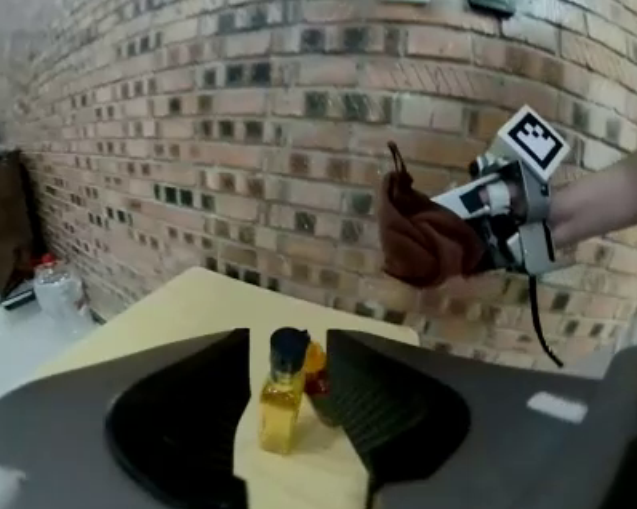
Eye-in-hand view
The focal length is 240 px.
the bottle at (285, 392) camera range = 23 cm
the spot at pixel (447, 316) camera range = 51 cm
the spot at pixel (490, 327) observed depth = 50 cm
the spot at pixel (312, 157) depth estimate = 45 cm
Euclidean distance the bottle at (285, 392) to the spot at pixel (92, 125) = 102 cm
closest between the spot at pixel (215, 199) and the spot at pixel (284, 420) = The spot at pixel (284, 420)
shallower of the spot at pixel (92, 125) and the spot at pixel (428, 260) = The spot at pixel (428, 260)
